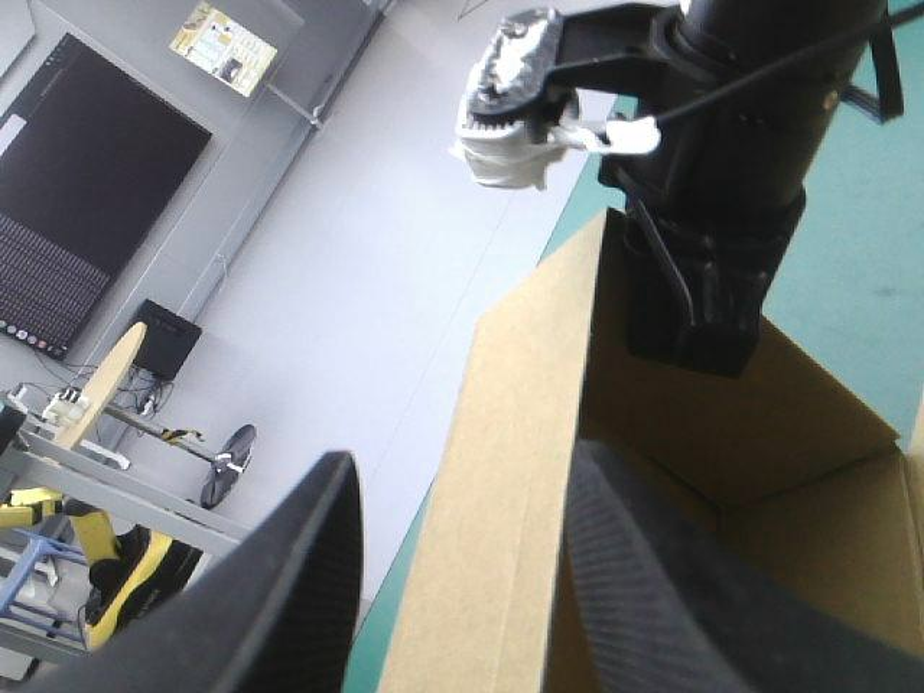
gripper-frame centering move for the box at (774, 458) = 6.2 in right and 4.8 in down
